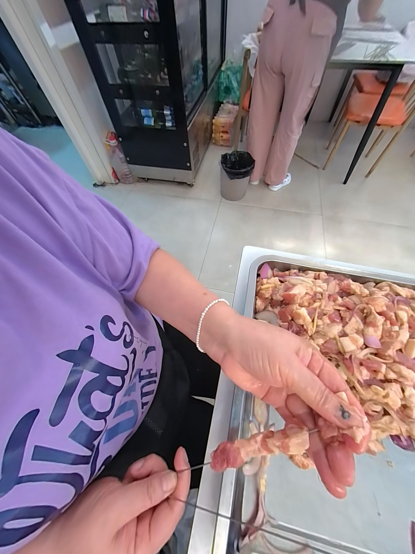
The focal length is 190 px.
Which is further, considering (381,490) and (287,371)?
(381,490)

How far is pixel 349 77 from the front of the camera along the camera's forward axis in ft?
5.754

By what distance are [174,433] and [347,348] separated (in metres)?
0.332

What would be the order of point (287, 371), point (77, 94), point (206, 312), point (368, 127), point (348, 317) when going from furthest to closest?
point (368, 127)
point (77, 94)
point (348, 317)
point (206, 312)
point (287, 371)

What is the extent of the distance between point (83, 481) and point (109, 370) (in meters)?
0.097

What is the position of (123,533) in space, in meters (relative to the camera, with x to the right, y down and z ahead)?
(-0.078, 0.238, 0.175)

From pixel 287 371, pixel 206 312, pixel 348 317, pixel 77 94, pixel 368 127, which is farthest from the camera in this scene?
pixel 368 127

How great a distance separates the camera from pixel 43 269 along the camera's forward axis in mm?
150

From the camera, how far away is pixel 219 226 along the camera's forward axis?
1446 millimetres

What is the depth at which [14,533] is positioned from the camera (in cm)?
13.4

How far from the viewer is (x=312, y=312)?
275 millimetres

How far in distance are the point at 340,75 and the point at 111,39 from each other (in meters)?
1.922

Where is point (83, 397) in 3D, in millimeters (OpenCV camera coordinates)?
(-117, 113, 177)

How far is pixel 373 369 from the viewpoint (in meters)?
0.239

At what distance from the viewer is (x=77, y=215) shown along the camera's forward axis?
7.28 inches

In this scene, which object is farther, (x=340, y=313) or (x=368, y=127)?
(x=368, y=127)

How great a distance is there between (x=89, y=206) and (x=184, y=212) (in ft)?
4.626

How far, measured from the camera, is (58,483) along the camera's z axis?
0.510 feet

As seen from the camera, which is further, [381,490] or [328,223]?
[328,223]

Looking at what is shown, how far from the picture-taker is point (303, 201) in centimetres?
151.9

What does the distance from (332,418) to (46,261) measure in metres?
0.258

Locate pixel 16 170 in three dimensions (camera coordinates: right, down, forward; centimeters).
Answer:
(-14.5, -8.1, 14.4)

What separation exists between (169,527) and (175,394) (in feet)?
0.711
